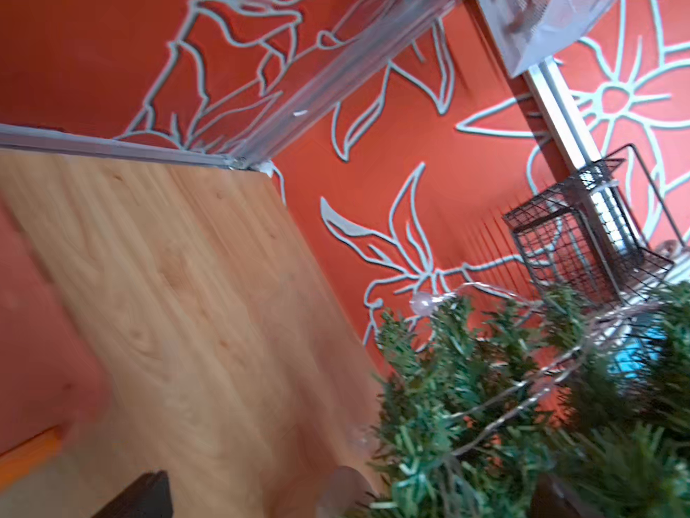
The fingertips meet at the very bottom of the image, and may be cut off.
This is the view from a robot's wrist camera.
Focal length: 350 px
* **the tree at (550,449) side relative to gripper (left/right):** Right.
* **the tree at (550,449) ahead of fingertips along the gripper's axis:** 64 millimeters.
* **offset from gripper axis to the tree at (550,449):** Right 101 millimeters, then down 60 millimeters.
